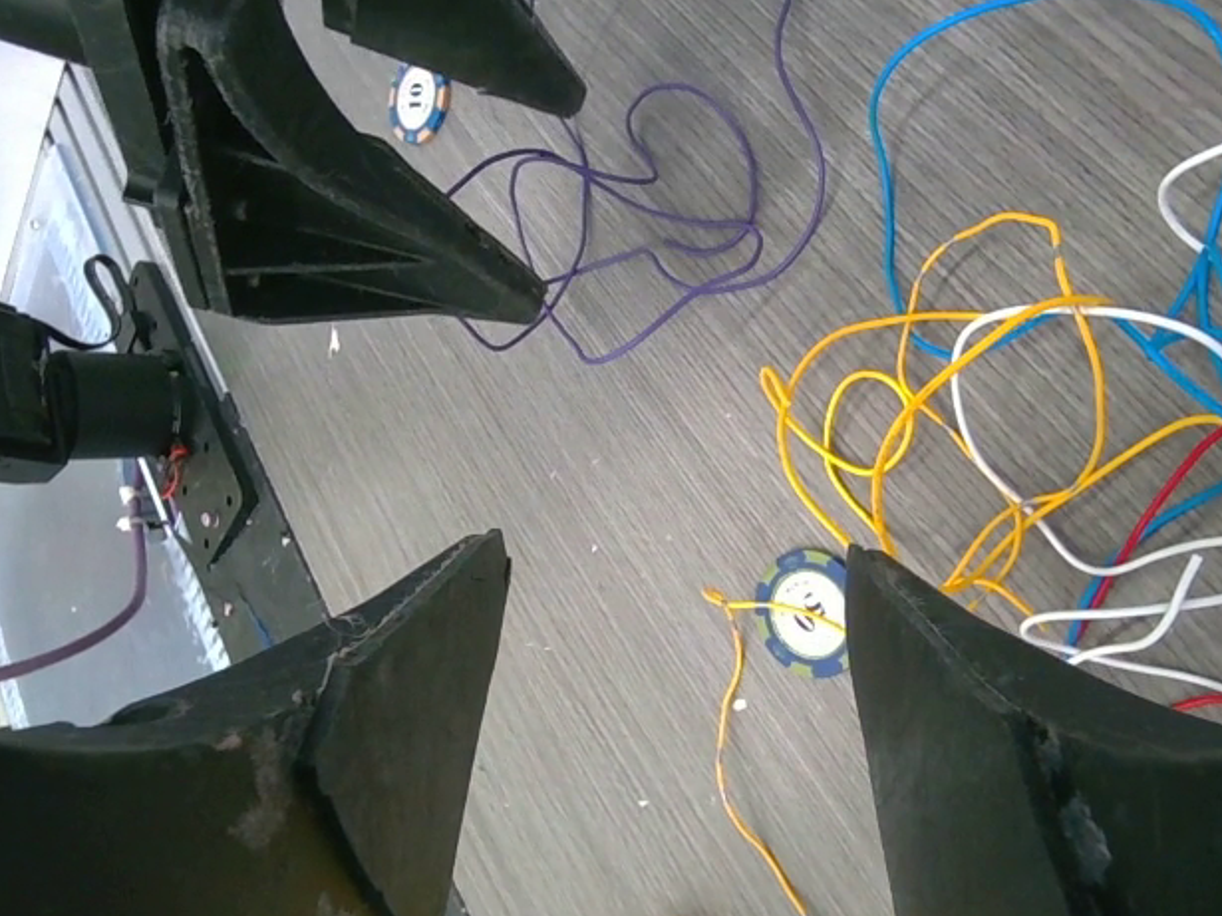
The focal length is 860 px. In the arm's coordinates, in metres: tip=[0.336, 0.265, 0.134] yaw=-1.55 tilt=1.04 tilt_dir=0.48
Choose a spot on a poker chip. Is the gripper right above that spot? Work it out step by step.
Poker chip: pixel (803, 581)
Where the gripper would land: (926, 525)
Error right in the picture: about -0.039 m
Error up in the picture: about -0.019 m
Picture right, in the arm's axes = (cos(yaw), sin(yaw)) = (cos(-1.55), sin(-1.55)) = (0.021, -1.000)
Picture up, in the arm's axes = (-sin(yaw), cos(yaw)) = (1.000, 0.021)
Move = error right * picture right + error up * picture up = -0.039 * (0.021, -1.000) + (-0.019) * (1.000, 0.021) = (-0.020, 0.039) m
New position = tip + move = (0.336, 0.265) + (-0.020, 0.039) = (0.316, 0.304) m
Length of the move = sqrt((-0.020)^2 + 0.039^2) = 0.044 m
Lined up (within 0.02 m)? 0.044 >= 0.02, so no
